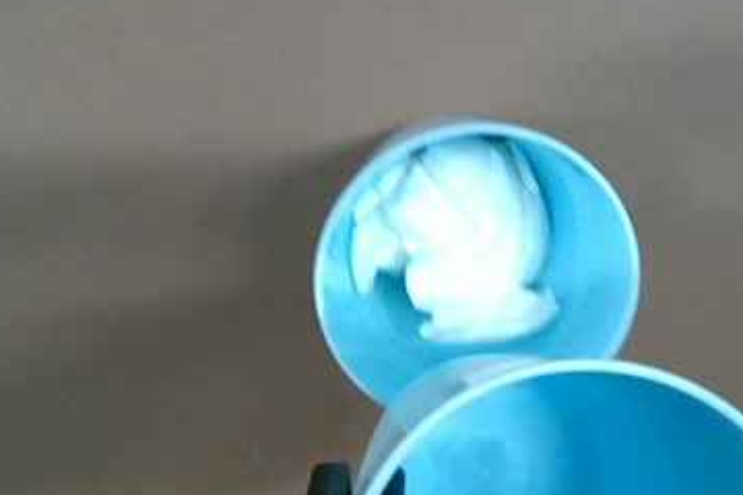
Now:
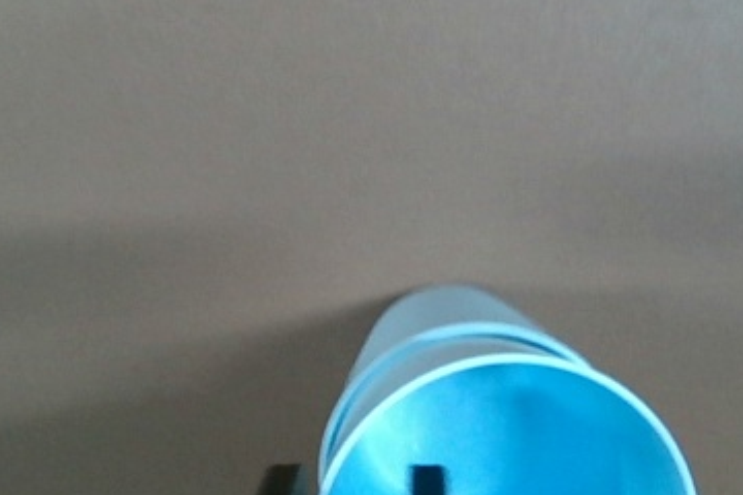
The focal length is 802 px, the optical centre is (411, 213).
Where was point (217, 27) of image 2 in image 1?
out of view
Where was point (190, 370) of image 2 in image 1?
[187, 213]
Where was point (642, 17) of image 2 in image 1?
out of view
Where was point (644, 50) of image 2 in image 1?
out of view
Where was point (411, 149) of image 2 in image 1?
out of view
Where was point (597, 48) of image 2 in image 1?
out of view
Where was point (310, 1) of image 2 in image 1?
out of view
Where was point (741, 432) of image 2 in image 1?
out of view
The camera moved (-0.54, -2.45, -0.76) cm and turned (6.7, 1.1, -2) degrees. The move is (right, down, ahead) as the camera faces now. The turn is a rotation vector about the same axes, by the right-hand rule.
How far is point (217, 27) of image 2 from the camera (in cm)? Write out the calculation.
Same point in image 1: out of view, so can't triangulate
Depth by eye ≈ 25.2 cm
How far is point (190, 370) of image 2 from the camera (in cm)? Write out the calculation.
Same point in image 1: (187, 213)
Lens distortion: small
With the camera's turn undone = (187, 213) rotated by (-6.7, -1.1, 2) degrees = (167, 299)
Disparity in y = 299 - 370 = -71 px
Pixels from centre = 299 - 213 = 86 px
Depth = (focal length * move down - pixels from centre * move ahead) / disparity = (802 * (-2.45) - 86 * (-0.76)) / (-71) = (-1964.9 - (-65.36)) / (-71) = -1899.54 / (-71) = 26.8 cm
